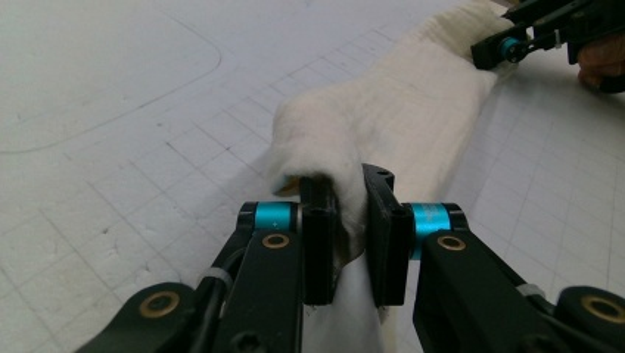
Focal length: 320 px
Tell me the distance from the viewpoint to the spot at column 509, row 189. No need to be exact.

8 in

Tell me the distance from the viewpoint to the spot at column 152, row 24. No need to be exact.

9 in

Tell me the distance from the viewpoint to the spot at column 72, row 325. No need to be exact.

4 in

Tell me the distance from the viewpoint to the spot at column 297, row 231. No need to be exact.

3 in

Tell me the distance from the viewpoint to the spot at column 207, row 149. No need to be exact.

7 in

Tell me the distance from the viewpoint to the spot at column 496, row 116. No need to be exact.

9 in

